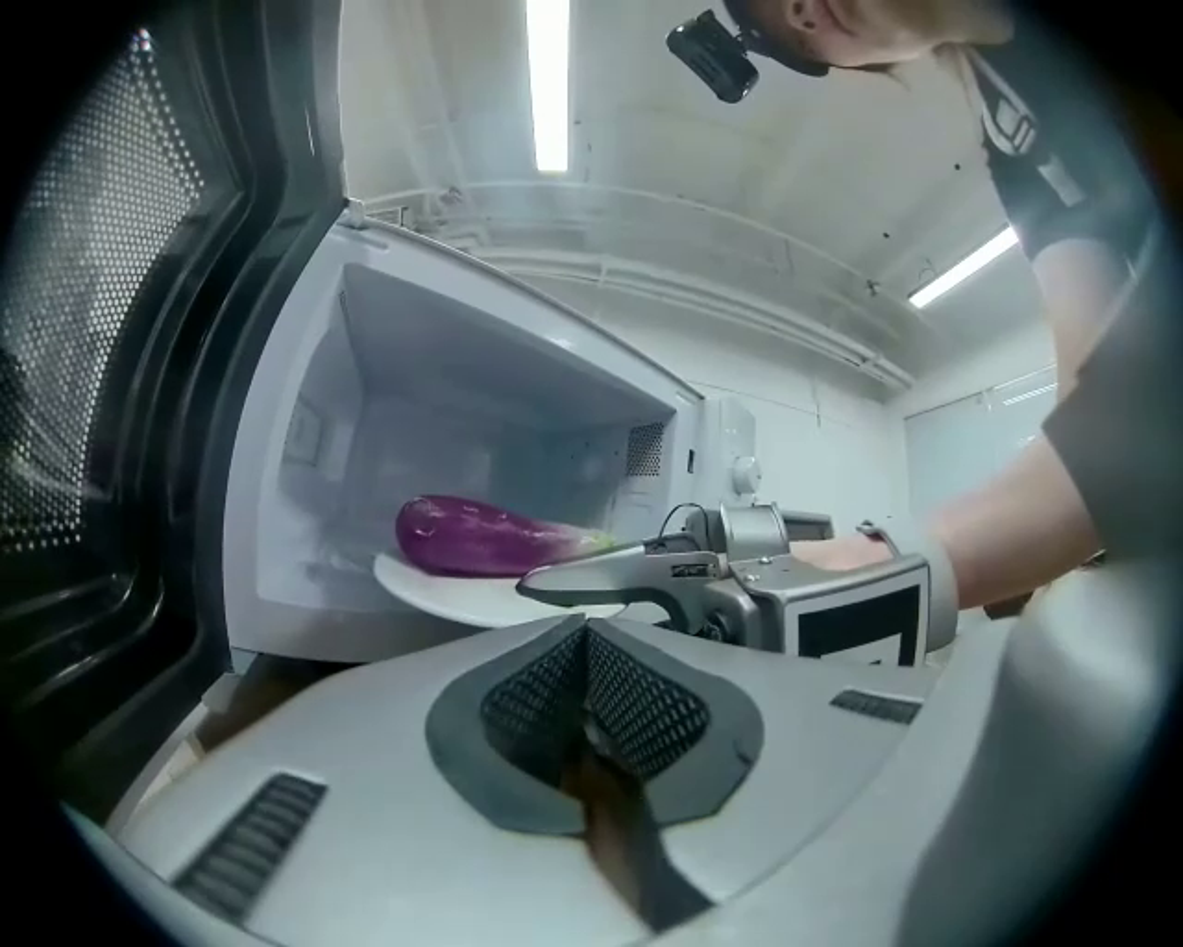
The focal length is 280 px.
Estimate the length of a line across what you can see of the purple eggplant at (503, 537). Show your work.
Physical span ≈ 3.6 cm
Edge pixels: (500, 576), (506, 512)
Span in the image = √((506 − 500)² + (576 − 512)²) = 64 px
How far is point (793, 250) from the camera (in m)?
1.897
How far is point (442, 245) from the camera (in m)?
0.124
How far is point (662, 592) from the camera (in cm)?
13.0
